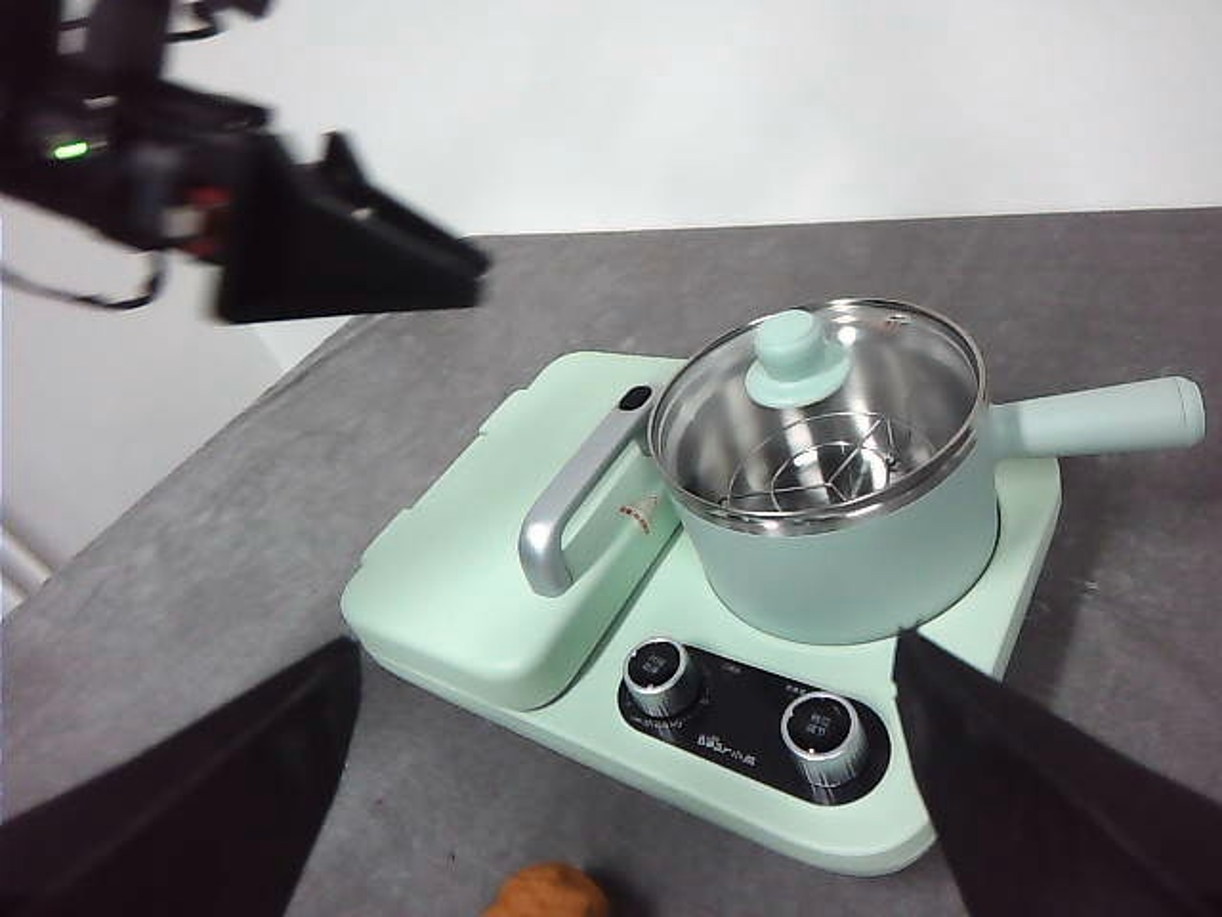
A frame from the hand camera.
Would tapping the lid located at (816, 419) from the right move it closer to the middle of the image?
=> yes
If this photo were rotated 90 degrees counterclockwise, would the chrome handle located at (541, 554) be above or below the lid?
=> below
